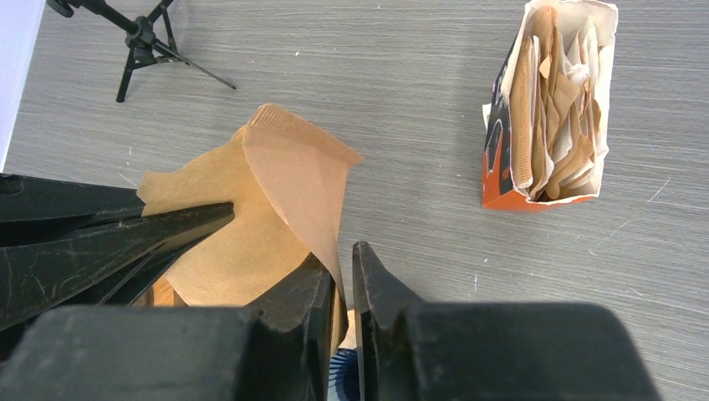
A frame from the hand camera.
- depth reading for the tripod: 429 mm
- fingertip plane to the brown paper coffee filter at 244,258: 8 mm
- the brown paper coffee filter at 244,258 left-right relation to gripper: Left
